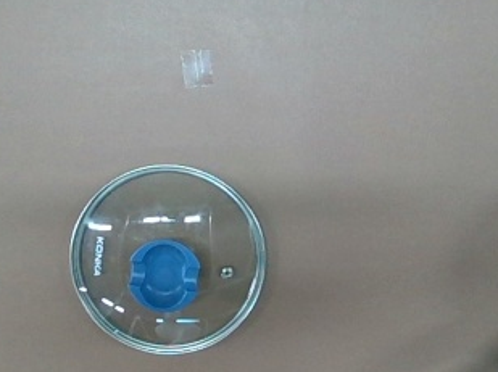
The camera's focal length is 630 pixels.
To push the blue knob out of the shot without it ever being centred, should the camera turn left or right?
right
If this photo were printed on thin paper and viewed from the back against a light, which side would the blue knob be on, right or left?
right
